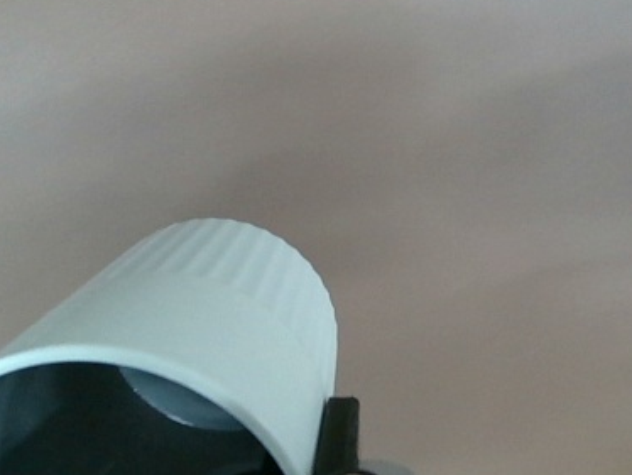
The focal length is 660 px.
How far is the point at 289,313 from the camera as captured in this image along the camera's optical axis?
15.6 centimetres

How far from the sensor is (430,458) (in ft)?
1.367

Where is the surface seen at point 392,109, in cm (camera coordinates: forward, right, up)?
(34.1, 4.1, 6.8)

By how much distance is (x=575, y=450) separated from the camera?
1.308 ft

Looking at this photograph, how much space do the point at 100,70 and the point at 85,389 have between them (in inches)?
8.61

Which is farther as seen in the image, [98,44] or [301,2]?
[98,44]

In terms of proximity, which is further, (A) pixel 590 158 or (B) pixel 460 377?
(B) pixel 460 377

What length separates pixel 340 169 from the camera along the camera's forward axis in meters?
0.357

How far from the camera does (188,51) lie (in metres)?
0.347

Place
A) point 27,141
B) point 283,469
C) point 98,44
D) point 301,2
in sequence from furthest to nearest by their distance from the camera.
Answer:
point 27,141
point 98,44
point 301,2
point 283,469

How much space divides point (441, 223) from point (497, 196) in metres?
0.034

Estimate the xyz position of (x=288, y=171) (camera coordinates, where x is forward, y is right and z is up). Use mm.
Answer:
(362, -15, 37)

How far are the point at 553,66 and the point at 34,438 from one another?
0.278 metres

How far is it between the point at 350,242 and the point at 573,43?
15.9 centimetres

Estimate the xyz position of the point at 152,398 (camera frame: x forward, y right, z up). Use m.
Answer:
(0.212, -0.051, -0.050)

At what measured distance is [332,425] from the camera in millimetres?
146

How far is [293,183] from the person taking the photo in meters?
0.364

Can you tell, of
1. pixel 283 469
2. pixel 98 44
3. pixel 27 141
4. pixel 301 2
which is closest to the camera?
pixel 283 469

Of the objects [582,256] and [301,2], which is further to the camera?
[582,256]

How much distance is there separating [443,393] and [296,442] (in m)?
0.287

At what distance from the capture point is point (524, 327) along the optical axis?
0.374 metres

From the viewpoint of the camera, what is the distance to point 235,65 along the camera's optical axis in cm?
34.5

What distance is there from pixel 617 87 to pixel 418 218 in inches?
4.90
